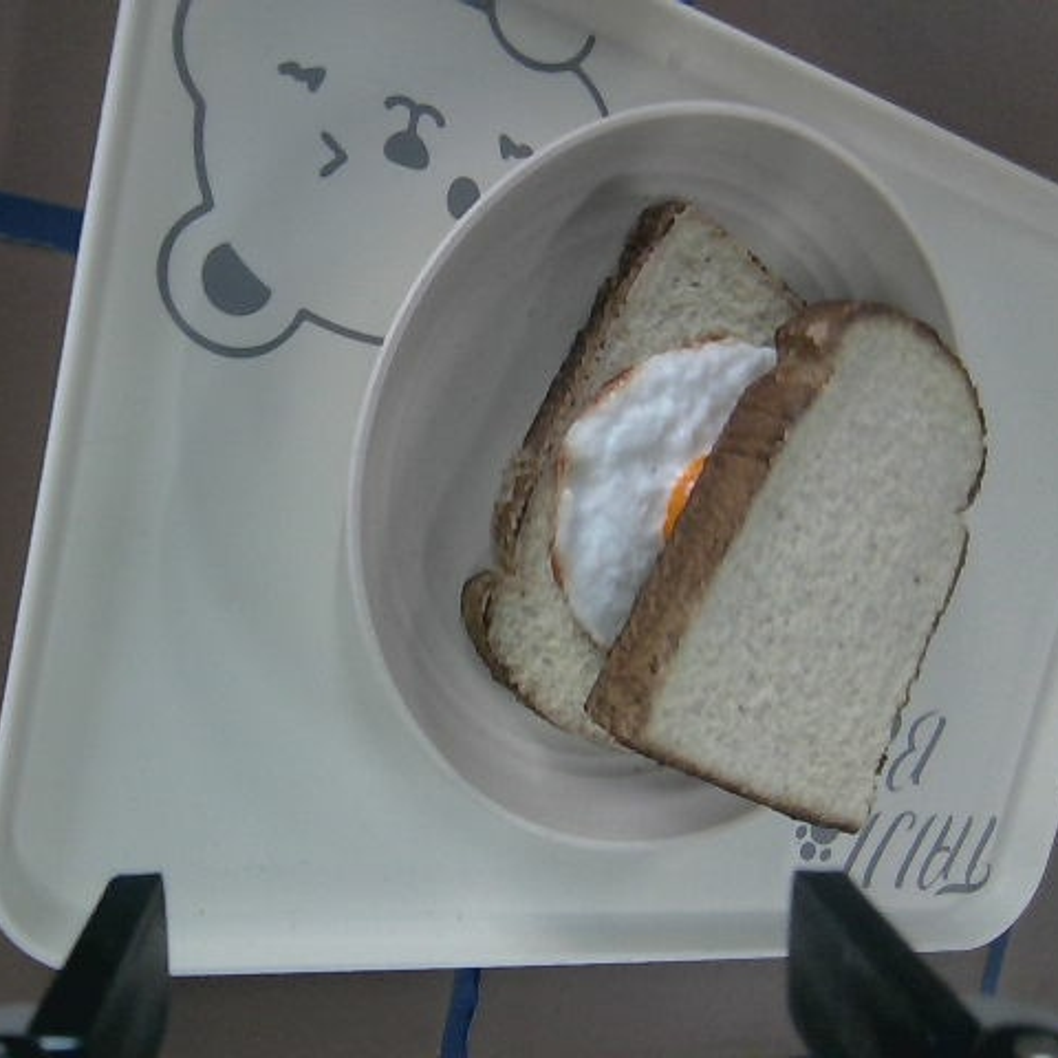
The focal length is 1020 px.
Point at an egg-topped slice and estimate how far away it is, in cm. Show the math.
Position in the image: (649, 497)
Endpoints: (563, 582), (702, 344)
Span in pixels = √((702 − 563)² + (582 − 344)²) = 276 px
Actual span ≈ 6.8 cm
Distance = focal length × actual span ÷ span in pixels = 1020 × 6.8 ÷ 276 = 25.1 cm
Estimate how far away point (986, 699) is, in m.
0.37
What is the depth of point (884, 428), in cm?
25.1
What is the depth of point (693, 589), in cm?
24.1
